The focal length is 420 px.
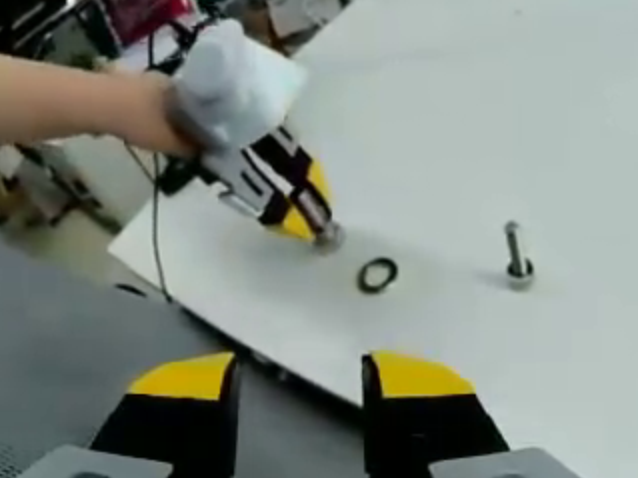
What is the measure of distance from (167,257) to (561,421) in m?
0.485

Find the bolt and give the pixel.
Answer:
(517, 255)

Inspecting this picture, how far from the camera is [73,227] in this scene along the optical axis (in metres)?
3.389

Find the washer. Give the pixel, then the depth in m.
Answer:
(377, 275), 0.354 m

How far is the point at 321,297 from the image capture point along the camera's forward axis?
36.7 cm

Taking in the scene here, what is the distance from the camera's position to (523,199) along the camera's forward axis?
1.075 ft

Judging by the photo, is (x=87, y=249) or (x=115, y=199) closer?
(x=115, y=199)

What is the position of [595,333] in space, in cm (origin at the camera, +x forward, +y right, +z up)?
(22.7, 17.7, -6.7)

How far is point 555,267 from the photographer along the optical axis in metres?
0.273

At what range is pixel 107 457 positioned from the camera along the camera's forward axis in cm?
6.5

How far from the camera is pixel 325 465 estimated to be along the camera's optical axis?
0.854ft

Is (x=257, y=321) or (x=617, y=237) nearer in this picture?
(x=617, y=237)

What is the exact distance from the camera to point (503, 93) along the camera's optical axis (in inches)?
16.99

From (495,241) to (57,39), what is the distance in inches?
192.18

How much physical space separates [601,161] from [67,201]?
14.594ft

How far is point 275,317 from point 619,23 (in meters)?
0.553

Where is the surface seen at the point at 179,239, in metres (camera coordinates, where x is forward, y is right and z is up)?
(0.554, -0.188, -0.003)

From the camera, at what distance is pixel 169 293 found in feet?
1.571

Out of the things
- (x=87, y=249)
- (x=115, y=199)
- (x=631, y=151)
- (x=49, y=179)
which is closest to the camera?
(x=631, y=151)
